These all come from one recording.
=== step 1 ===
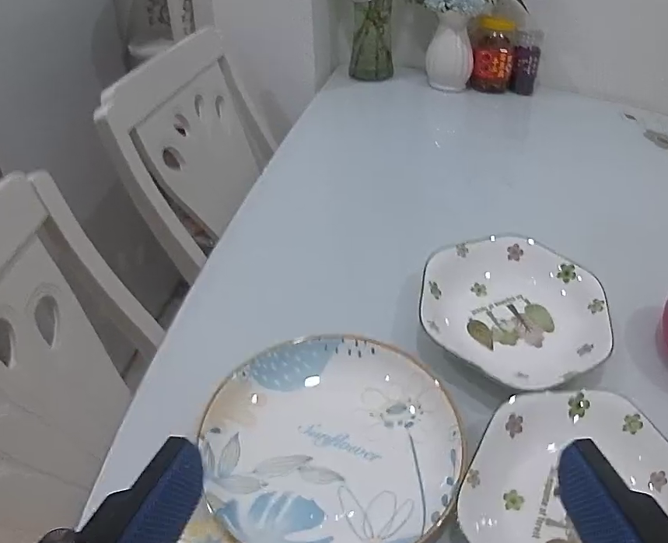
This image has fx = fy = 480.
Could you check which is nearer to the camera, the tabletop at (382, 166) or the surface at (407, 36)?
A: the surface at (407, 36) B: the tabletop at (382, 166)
B
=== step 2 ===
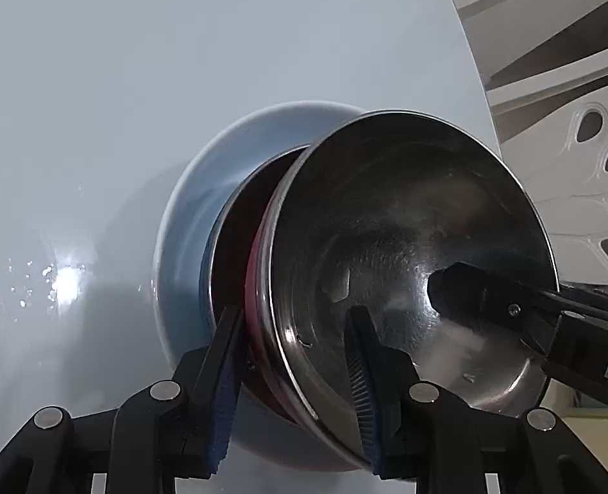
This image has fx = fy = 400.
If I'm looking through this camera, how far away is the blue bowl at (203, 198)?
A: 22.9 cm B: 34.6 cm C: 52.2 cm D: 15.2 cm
D
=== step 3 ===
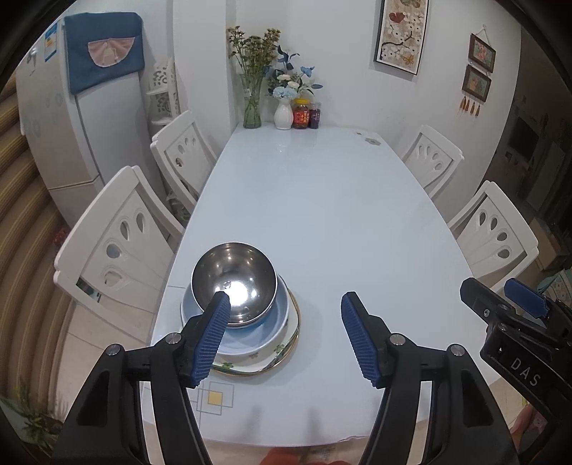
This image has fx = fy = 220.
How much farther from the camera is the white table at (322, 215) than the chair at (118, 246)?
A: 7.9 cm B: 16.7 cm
B
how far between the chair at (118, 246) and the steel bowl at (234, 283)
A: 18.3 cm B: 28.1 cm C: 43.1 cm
B
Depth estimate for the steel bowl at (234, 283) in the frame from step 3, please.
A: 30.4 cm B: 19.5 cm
A
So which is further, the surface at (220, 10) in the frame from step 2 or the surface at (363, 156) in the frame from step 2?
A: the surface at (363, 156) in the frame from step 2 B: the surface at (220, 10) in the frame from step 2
B
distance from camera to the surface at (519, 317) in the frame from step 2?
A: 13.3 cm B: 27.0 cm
A
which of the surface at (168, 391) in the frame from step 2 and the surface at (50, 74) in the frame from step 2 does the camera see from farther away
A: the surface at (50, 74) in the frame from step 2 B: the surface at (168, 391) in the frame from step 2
A
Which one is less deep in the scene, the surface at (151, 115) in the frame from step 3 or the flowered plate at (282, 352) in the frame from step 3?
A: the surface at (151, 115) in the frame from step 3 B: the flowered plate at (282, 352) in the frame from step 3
B
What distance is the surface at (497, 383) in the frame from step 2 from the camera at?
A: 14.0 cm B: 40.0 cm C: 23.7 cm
A
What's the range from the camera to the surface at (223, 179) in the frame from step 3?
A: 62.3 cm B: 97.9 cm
A
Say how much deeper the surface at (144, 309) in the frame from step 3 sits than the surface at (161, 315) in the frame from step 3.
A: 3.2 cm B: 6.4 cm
B
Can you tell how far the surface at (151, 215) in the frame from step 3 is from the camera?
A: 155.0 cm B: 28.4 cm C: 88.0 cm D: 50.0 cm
D
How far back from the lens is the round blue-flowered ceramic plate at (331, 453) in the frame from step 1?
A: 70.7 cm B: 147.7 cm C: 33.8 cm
C
